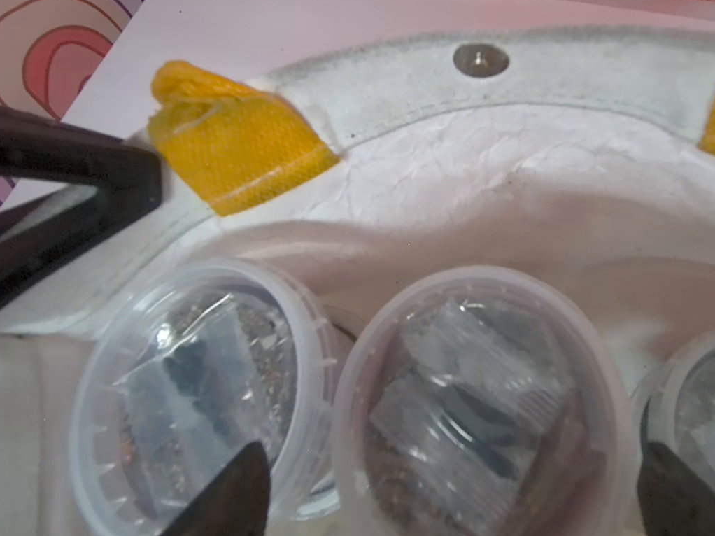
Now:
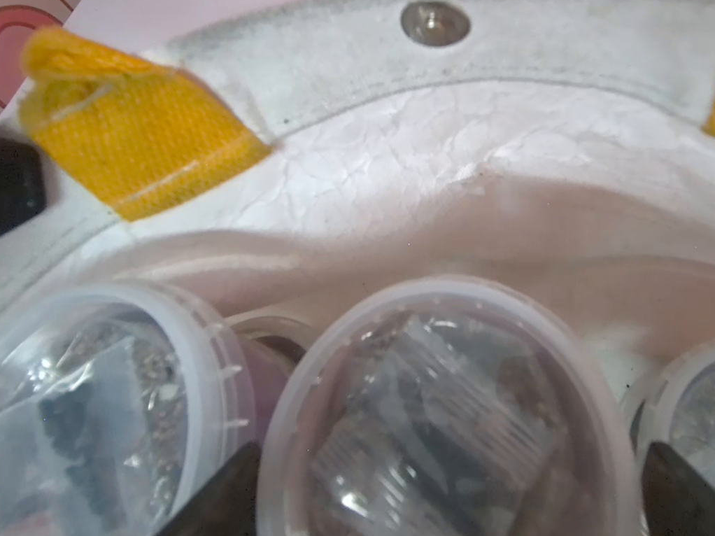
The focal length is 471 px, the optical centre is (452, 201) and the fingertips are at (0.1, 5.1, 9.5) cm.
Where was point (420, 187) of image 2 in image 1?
[458, 192]
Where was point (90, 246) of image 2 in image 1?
[189, 236]
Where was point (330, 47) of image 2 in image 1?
[394, 77]
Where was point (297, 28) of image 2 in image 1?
[370, 63]
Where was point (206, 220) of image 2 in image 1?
[281, 215]
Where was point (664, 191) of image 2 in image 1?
[670, 198]
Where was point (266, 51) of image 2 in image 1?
[343, 80]
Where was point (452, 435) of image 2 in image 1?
[483, 392]
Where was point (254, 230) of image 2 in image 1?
[320, 225]
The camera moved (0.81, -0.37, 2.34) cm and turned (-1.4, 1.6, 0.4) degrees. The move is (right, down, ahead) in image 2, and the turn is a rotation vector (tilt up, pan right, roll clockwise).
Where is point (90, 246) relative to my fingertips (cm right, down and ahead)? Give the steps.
In image 1: (189, 236)
Lens distortion: small
Corrected for the turn = (189, 236) rotated by (1.4, -1.6, -0.4) degrees = (172, 227)
Parallax in x = 172 - 90 = 82 px
Pixels from centre = 172 - 452 = -280 px
Depth = (focal length * move right - pixels from centre * move ahead) / parallax = (471 * 0.81 - (-280) * 2.34) / 82 = (381.51 - (-655.2)) / 82 = 1036.71 / 82 = 12.6 cm
Right of the camera = (x - centre x) * depth / focal length = (90 - 452) * 12.6 / 471 = -9.7 cm
Down from the camera = (y - centre y) * depth / focal length = (246 - 201) * 12.6 / 471 = 1.2 cm
From the fingertips = (right, down, depth) - fingertips = (-9.7, 1.2, 12.6) - (0.1, 5.1, 9.5) = (-9.8, -3.9, 3.1) cm
Would closing now pinch that exact spot? no
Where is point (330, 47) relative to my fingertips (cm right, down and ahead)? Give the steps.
In image 1: (394, 77)
Lens distortion: small
Corrected for the turn = (394, 77) rotated by (1.4, -1.6, -0.4) degrees = (379, 65)
Parallax in x = 379 - 330 = 49 px
Pixels from centre = 379 - 452 = -73 px
Depth = (focal length * move right - pixels from centre * move ahead) / parallax = (471 * 0.81 - (-73) * 2.34) / 49 = (381.51 - (-170.82)) / 49 = 552.33 / 49 = 11.3 cm
Right of the camera: about -2.9 cm
Down from the camera: about -3.5 cm
From the fingertips = (right, down, depth) - fingertips = (-2.9, -3.5, 11.3) - (0.1, 5.1, 9.5) = (-3.0, -8.6, 1.8) cm
Would closing now pinch that exact spot? no
